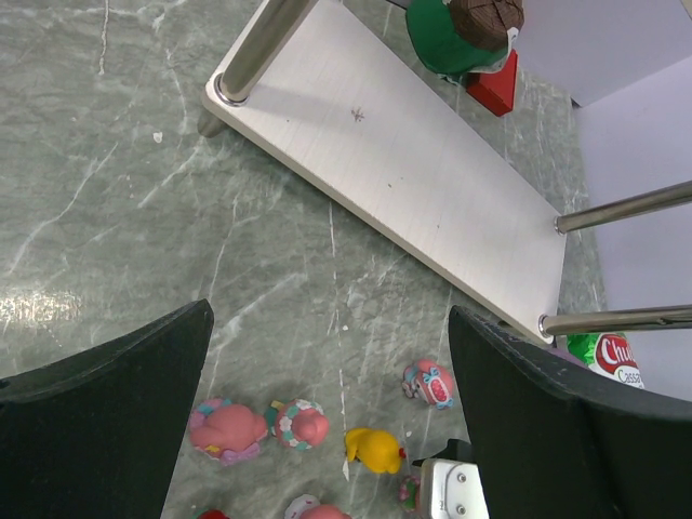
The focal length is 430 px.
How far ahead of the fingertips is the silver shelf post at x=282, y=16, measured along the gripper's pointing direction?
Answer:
209 millimetres.
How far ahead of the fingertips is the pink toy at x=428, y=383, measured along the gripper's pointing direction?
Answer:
102 millimetres.
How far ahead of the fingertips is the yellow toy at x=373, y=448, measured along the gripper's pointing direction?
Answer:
35 millimetres.
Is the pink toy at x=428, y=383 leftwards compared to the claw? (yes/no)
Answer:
no
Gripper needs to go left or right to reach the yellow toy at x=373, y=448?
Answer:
The yellow toy at x=373, y=448? right.
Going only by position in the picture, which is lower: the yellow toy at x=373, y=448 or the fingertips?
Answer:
The yellow toy at x=373, y=448 is lower in the picture.
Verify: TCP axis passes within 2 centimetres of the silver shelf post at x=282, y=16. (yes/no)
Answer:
no
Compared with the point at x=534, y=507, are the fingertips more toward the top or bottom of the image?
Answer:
The fingertips are closer to the top edge than the point at x=534, y=507.
